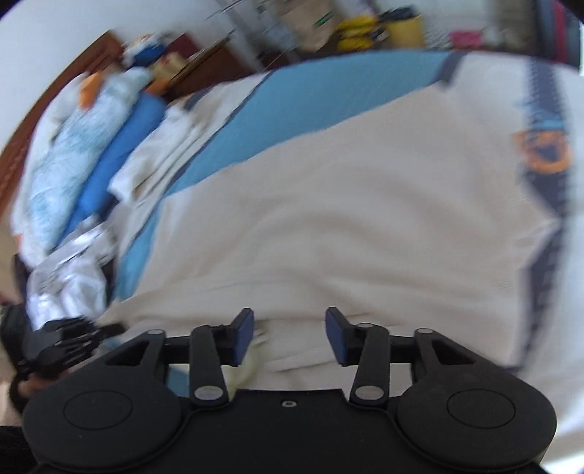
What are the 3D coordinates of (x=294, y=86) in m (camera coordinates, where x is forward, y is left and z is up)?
(0.534, -0.013, 0.384)

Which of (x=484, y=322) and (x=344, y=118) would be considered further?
(x=344, y=118)

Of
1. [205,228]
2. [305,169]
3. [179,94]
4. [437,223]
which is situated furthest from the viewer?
[179,94]

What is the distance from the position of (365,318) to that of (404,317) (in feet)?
0.10

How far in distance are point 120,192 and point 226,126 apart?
13.74 inches

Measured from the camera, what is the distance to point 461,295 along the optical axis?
17.3cm

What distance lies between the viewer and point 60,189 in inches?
24.77

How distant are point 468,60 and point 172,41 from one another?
5.122 ft

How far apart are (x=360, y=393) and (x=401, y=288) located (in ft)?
0.52

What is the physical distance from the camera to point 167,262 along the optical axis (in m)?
0.39

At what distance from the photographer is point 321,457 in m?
0.04

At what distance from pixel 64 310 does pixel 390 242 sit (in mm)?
732

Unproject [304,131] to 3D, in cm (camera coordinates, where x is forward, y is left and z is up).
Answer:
(41.9, -2.6, 20.6)

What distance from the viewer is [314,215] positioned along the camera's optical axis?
10.13 inches

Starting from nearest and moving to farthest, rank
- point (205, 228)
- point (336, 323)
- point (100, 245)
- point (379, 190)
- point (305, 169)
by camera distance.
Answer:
point (336, 323) → point (379, 190) → point (305, 169) → point (205, 228) → point (100, 245)

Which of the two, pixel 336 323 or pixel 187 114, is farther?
pixel 187 114

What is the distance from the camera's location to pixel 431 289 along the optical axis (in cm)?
18.6

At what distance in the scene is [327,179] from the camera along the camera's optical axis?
275 mm

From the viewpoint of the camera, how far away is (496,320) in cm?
15.6

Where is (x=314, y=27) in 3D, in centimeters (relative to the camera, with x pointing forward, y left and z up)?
(113.9, -14.6, 129.5)

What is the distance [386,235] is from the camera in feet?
0.71

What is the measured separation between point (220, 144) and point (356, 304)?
1.647ft

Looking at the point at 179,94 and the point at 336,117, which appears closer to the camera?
the point at 336,117
